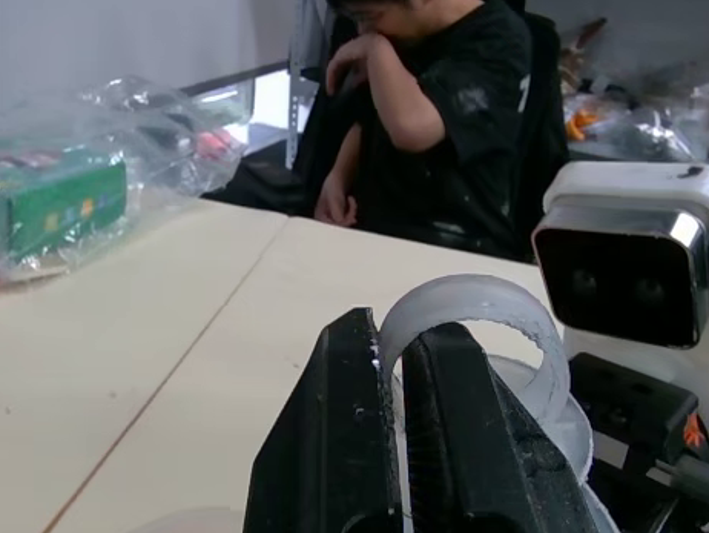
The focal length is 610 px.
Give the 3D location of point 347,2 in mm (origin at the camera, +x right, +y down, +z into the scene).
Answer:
(-12, -429, 998)

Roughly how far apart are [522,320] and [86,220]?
56.6 centimetres

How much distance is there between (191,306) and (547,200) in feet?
1.353

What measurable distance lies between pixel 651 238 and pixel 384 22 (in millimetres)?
944

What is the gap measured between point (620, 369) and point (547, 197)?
0.188 feet

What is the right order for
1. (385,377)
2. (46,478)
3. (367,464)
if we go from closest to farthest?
1. (367,464)
2. (385,377)
3. (46,478)

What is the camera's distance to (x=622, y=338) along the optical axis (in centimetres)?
18.0

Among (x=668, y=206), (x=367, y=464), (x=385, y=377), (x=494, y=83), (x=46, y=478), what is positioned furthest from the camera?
(x=494, y=83)

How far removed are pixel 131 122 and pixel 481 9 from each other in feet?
2.061

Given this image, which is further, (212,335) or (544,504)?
(212,335)

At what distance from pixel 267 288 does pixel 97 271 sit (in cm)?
15.9

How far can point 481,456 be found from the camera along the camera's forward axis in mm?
64

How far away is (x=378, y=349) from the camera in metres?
0.081

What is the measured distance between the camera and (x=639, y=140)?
143.7cm

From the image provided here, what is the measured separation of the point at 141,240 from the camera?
0.622 meters

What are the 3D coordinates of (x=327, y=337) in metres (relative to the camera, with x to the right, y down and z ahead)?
(-0.004, 0.010, 0.084)

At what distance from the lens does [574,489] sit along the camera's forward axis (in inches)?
2.53

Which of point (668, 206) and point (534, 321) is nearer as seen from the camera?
point (534, 321)

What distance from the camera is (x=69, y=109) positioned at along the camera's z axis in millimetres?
652

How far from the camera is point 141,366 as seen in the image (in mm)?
448

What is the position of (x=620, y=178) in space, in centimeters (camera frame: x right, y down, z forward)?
(7.0, -2.3, 16.2)

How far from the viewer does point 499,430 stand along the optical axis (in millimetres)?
67

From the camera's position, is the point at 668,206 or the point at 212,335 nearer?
the point at 668,206
